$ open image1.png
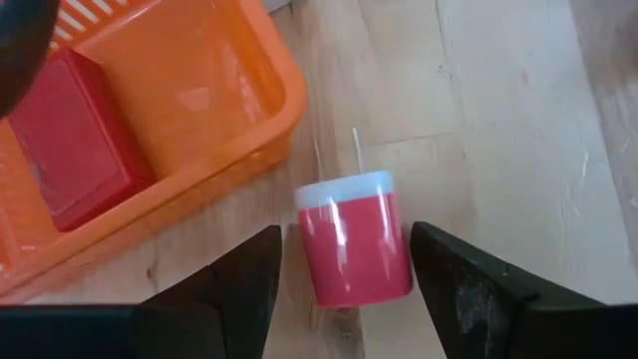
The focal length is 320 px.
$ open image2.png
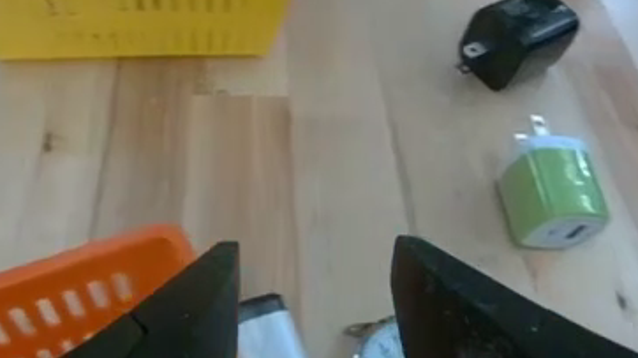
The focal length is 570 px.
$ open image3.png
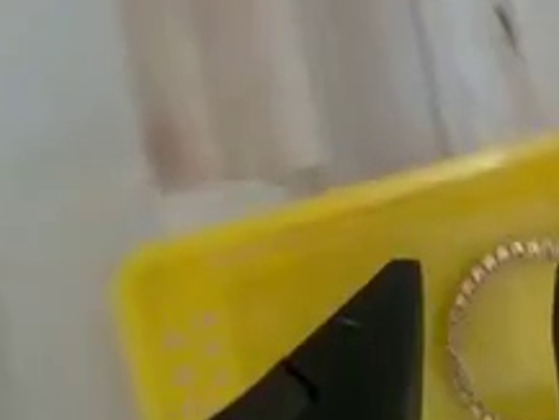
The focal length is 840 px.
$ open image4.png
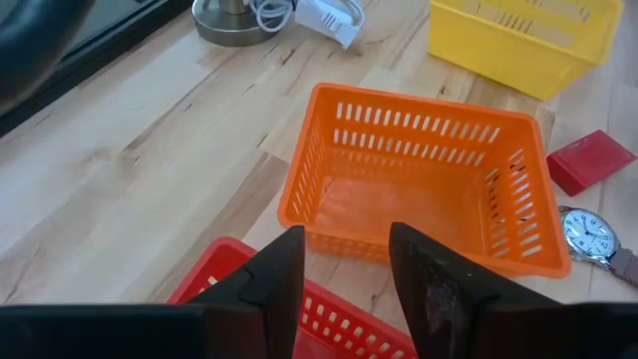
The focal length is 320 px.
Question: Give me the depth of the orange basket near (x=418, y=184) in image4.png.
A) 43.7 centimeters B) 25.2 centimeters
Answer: B)

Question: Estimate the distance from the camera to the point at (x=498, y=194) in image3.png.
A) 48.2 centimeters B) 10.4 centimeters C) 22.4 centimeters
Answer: C)

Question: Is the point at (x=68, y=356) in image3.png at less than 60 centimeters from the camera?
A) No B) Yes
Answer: B)

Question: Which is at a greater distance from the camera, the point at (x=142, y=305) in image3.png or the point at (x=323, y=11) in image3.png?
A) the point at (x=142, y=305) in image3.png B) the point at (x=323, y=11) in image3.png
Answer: B)

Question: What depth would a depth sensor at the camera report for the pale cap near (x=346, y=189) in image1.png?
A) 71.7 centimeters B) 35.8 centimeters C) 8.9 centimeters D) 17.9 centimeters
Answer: C)

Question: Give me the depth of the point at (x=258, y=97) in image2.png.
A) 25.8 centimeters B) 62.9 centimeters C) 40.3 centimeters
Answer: A)

